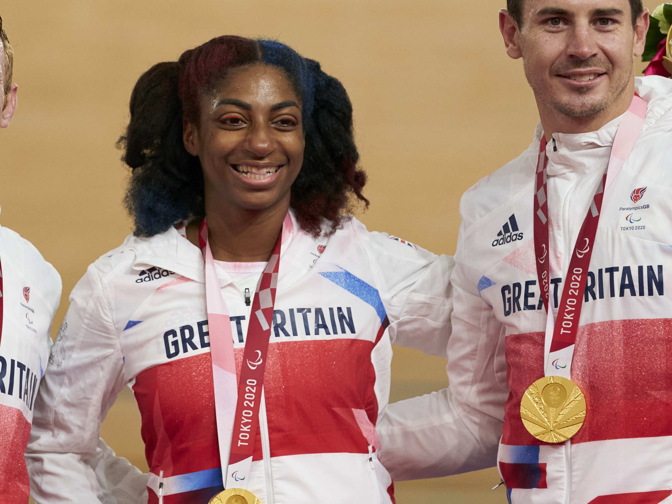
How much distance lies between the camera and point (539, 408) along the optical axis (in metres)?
4.57

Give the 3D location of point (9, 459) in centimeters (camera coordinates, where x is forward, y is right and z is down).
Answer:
(487, -66, 42)

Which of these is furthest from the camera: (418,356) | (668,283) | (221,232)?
(418,356)

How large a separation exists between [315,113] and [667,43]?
0.83 metres

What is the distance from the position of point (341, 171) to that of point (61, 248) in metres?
8.64

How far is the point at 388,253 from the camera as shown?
5368 millimetres

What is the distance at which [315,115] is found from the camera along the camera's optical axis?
18.4 ft

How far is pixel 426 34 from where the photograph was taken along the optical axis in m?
14.7

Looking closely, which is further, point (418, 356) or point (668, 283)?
point (418, 356)

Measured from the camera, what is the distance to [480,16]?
1468cm

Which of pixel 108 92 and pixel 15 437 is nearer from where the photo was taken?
pixel 15 437

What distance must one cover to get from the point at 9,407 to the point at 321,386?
2.10 ft

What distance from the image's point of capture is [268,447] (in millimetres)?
4805

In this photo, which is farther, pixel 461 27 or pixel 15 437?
pixel 461 27

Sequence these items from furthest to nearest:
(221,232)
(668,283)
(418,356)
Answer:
(418,356), (221,232), (668,283)

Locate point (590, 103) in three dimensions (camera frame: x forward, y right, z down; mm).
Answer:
(4766, 499, -291)

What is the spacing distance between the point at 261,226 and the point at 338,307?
0.94ft

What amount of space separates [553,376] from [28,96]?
10085mm

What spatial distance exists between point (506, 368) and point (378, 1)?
31.7ft

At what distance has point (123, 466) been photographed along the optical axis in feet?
18.2

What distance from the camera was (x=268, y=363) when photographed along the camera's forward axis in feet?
16.1

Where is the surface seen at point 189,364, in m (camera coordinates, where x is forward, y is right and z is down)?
(4.97, -0.30, 0.23)

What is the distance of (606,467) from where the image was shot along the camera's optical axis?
14.6 feet
